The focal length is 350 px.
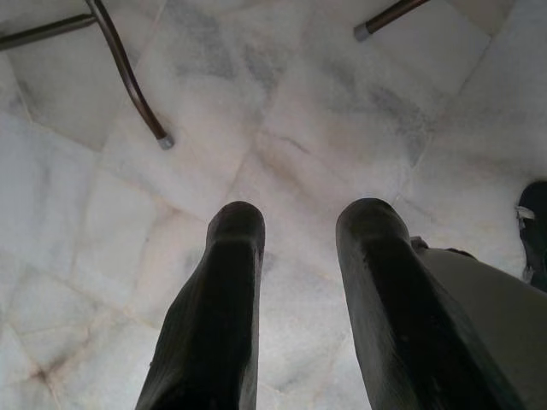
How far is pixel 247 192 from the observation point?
0.56 meters

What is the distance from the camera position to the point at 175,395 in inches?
2.21

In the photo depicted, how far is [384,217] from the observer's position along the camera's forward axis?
3.31 inches

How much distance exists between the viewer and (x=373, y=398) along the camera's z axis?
7.1cm

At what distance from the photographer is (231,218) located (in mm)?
88
